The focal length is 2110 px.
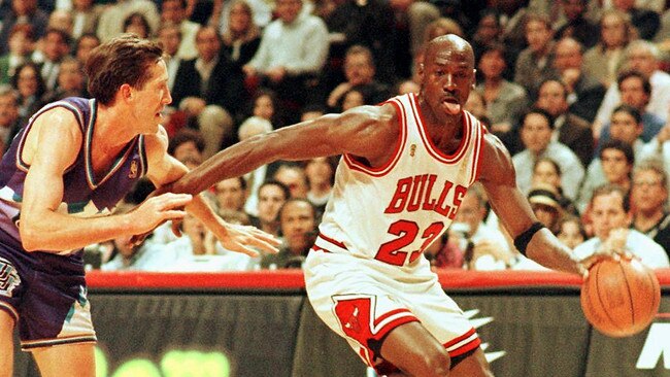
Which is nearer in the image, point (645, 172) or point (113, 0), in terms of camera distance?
point (645, 172)

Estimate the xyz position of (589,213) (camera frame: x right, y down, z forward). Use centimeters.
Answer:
(184, 18, 1529)

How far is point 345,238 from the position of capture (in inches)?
373

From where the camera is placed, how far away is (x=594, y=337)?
1070 centimetres

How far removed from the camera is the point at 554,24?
2066 centimetres

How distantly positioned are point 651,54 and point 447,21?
2.21 meters

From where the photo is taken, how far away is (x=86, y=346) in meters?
9.20

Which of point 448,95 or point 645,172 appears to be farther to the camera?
point 645,172

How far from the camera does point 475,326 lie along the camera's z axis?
11164mm

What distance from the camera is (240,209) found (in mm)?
17172

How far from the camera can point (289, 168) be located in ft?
56.2

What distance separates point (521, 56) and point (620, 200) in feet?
19.5

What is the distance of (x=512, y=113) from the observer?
18.6m

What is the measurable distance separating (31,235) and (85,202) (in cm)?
103

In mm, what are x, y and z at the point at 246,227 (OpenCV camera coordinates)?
(-422, 185, 10109)

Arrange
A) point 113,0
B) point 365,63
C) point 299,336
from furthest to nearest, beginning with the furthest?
point 113,0 → point 365,63 → point 299,336

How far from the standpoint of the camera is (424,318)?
944 centimetres

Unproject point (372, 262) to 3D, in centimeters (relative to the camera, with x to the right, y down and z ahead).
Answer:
(17, 33, 937)

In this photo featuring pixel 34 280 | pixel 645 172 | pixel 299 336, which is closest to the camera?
pixel 34 280

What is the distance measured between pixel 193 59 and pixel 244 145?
515 inches

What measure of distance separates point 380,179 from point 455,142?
0.43 metres

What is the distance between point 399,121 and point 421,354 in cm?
123

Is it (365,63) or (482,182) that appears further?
(365,63)
